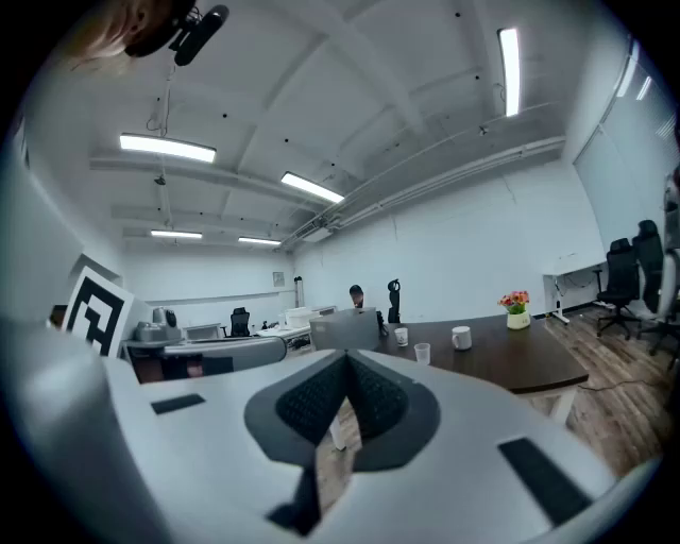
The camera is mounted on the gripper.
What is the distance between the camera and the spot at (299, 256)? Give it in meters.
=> 6.081 meters
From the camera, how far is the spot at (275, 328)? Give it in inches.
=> 75.1 inches
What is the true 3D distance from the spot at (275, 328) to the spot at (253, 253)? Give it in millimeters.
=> 4218 millimeters
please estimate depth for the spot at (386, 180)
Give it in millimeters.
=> 3301 millimeters
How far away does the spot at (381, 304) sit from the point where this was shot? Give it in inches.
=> 145.8 inches
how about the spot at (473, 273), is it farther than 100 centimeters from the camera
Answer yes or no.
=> yes
